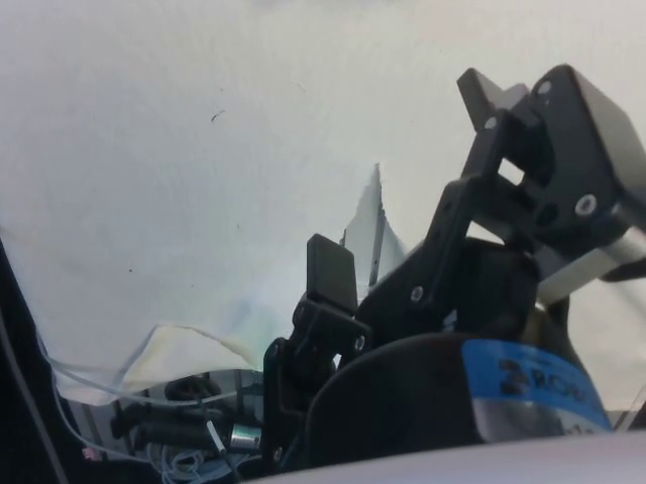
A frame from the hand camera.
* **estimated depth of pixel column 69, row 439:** 890 mm.
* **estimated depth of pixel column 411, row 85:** 535 mm.
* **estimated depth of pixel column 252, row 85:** 527 mm.
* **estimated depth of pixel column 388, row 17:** 495 mm.
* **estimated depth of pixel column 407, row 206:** 621 mm.
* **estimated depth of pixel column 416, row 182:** 604 mm.
